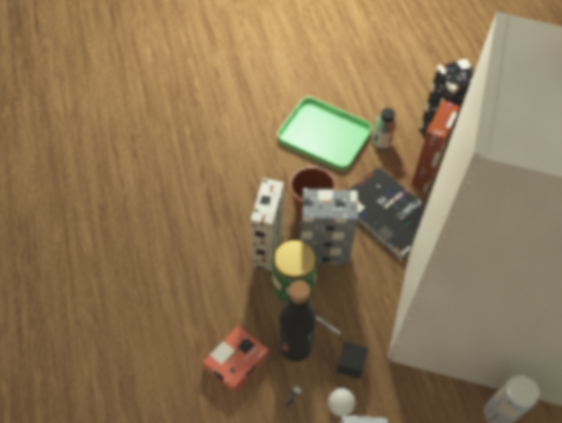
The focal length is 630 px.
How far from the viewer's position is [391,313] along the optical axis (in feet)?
3.865

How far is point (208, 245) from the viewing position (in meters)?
1.260

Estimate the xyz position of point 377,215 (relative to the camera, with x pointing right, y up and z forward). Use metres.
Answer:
(0.199, -0.010, 1.278)

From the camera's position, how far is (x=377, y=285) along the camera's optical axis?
3.974 ft

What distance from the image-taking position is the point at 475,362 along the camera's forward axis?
1032 millimetres

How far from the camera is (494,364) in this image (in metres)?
1.017

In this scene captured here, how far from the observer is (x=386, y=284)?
121.3 centimetres

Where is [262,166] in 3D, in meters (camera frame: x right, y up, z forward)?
(-0.038, 0.095, 1.370)

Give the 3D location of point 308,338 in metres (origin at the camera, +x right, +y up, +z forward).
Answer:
(0.046, -0.213, 1.048)

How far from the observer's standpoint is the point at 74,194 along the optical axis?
4.348 feet

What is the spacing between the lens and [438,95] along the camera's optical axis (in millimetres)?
1296

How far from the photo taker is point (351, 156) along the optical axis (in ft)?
4.543
